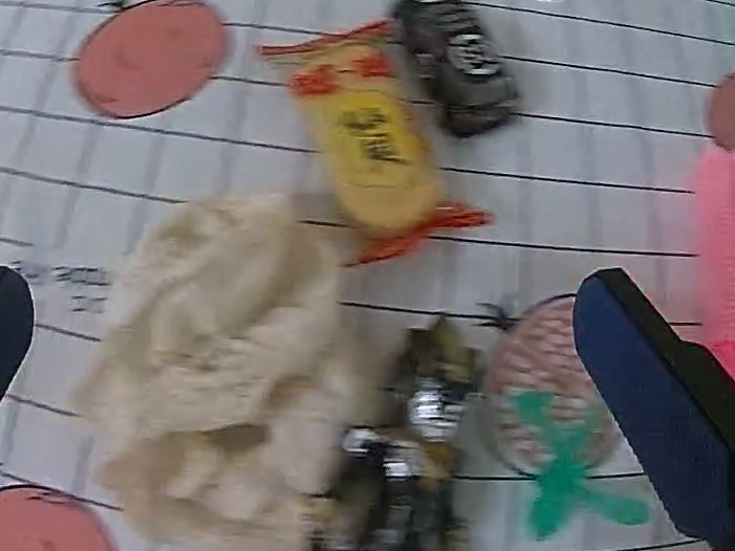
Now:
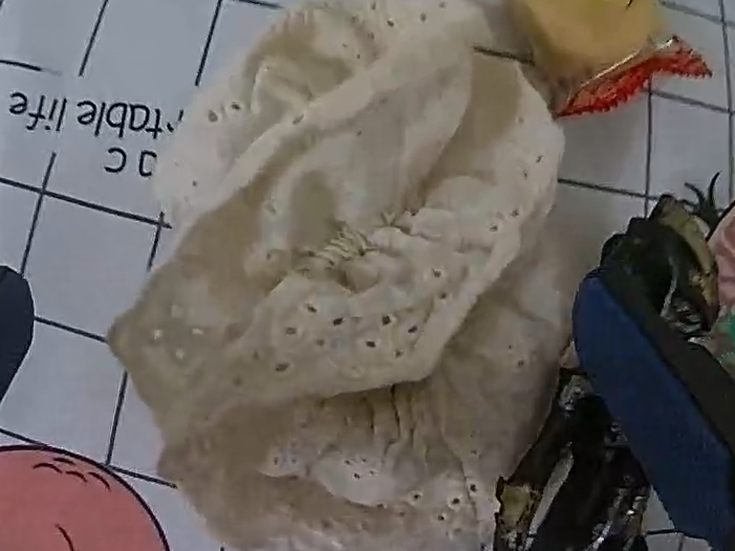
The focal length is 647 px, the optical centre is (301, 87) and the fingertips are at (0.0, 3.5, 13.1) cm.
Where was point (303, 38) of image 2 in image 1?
[189, 224]
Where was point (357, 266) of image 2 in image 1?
[210, 361]
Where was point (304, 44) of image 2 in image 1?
[189, 228]
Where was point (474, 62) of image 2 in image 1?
[285, 235]
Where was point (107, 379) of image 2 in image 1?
[78, 441]
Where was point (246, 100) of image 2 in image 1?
[150, 263]
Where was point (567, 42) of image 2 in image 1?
[363, 215]
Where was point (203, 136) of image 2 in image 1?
[128, 286]
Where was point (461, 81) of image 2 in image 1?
[268, 249]
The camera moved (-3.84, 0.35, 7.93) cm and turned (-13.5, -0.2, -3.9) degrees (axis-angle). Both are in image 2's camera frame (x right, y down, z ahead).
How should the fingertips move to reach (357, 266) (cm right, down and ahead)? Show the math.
Match in image 1: (210, 361)
Lens distortion: too large to triangulate
Depth by eye ≈ 10.3 cm
Right of the camera = (x − centre x) × depth ÷ focal length = (357 − 301) × 10.3 ÷ 647 = 0.9 cm
Down from the camera = (y − centre y) × depth ÷ focal length = (266 − 87) × 10.3 ÷ 647 = 2.8 cm
Offset = (right, down, depth) − fingertips = (0.9, 2.8, 10.3) − (0.0, 3.5, 13.1) = (0.9, -0.7, -2.8) cm
Would the fingertips close on that exact spot? maybe
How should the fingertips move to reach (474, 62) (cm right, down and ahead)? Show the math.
Match in image 1: (285, 235)
Lens distortion: small
With the camera's turn undone = (285, 235) rotated by (13.5, 0.2, 3.9) degrees = (283, 79)
Parallax in x = 283 − 474 = -191 px
Pixels from centre = 283 − 301 = -18 px
Depth = (focal length × move right − pixels from centre × move ahead) ÷ parallax = (647 × (-3.84) − (-18) × 7.93) ÷ (-191) = (-2484.48 − (-142.74)) ÷ (-191) = -2341.74 ÷ (-191) = 12.3 cm
Right of the camera = (x − centre x) × depth ÷ focal length = (474 − 301) × 12.3 ÷ 647 = 3.3 cm
Down from the camera = (y − centre y) × depth ÷ focal length = (62 − 87) × 12.3 ÷ 647 = -0.5 cm
Offset = (right, down, depth) − fingertips = (3.3, -0.5, 12.3) − (0.0, 3.5, 13.1) = (3.3, -4.0, -0.8) cm
Would the fingertips close on that exact spot? no
